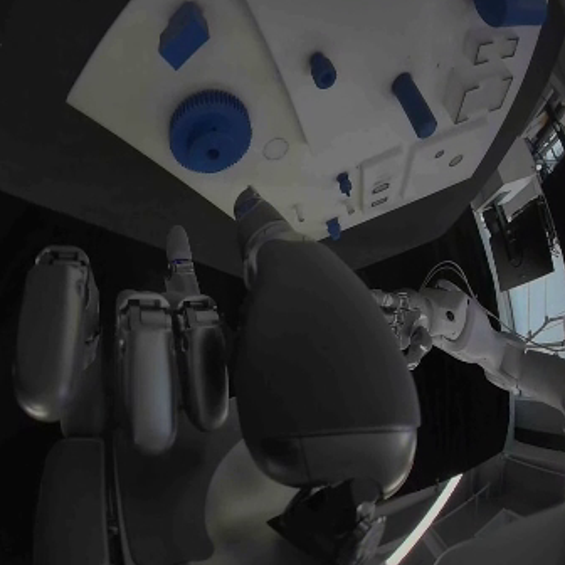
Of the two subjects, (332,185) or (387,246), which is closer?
(332,185)

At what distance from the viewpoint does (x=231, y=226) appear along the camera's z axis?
0.955 feet

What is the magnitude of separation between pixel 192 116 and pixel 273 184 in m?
0.12

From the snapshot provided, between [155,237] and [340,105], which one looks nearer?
[340,105]

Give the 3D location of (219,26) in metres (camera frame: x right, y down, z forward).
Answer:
(-0.027, -0.111, 0.088)

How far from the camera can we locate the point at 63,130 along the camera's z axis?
0.09m

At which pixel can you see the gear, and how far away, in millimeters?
(211, 130), 123 millimeters

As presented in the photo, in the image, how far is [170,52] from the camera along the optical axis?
0.07 metres

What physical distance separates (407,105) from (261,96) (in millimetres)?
101

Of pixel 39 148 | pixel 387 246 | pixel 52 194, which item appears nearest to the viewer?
pixel 39 148

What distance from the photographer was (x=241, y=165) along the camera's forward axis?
0.631 feet

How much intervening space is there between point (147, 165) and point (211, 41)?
0.11 m

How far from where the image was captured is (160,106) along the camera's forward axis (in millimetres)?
116

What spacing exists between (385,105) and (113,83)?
19.1 cm

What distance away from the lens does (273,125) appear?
0.16 metres

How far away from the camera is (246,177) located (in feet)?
0.69

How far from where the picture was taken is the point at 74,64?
6.8cm

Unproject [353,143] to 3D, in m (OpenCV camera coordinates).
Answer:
(0.074, -0.106, 0.204)
